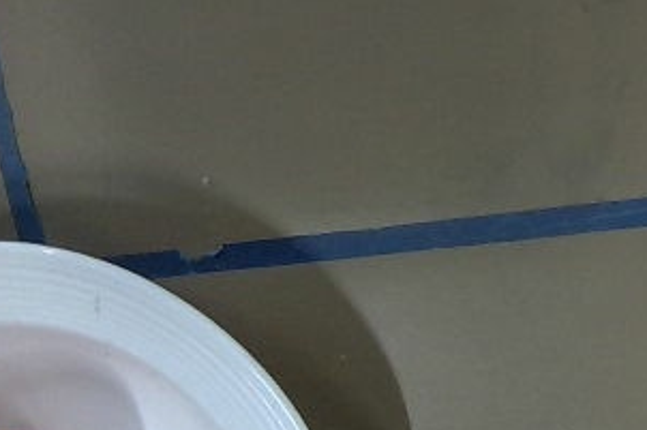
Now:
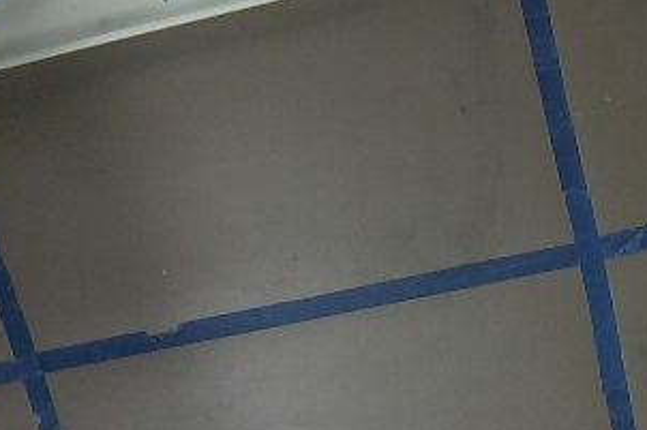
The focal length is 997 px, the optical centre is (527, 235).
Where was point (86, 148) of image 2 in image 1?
[122, 20]
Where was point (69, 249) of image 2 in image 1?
[94, 141]
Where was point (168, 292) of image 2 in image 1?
[206, 204]
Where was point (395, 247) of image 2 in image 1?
[483, 174]
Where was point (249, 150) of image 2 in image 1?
[316, 39]
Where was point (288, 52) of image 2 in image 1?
out of view
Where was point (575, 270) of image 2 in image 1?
out of view
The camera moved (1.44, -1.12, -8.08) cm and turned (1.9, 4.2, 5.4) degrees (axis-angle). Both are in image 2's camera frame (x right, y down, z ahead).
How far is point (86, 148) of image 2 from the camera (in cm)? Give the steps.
In image 1: (122, 20)
Lens distortion: small
Corrected for the turn = (122, 20) rotated by (-1.9, -4.2, -5.4) degrees = (19, 91)
Shift in x = 19 - 86 = -67 px
Pixels from centre = 19 - 527 = -508 px
Depth = (focal length × move right - pixels from centre × move ahead) / shift = (997 × 1.44 - (-508) × (-8.08)) / (-67) = (1435.68 - 4104.64) / (-67) = -2668.96 / (-67) = 39.8 cm
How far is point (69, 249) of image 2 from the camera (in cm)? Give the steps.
In image 1: (94, 141)
Lens distortion: small
Corrected for the turn = (94, 141) rotated by (-1.9, -4.2, -5.4) degrees = (-1, 217)
Shift in x = -1 - 69 = -70 px
Pixels from centre = -1 - 527 = -528 px
Depth = (focal length × move right - pixels from centre × move ahead) / shift = (997 × 1.44 - (-528) × (-8.08)) / (-70) = (1435.68 - 4266.24) / (-70) = -2830.56 / (-70) = 40.4 cm
